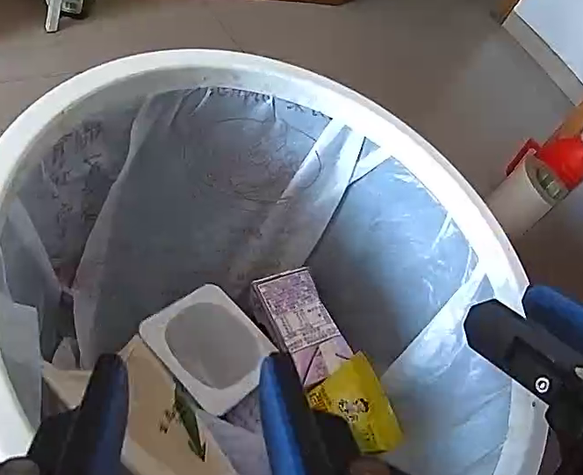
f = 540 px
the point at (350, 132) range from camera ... 277 millimeters
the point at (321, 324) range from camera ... 291 millimeters
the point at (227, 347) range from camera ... 283 millimeters
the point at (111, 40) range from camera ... 1004 millimeters
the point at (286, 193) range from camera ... 295 millimeters
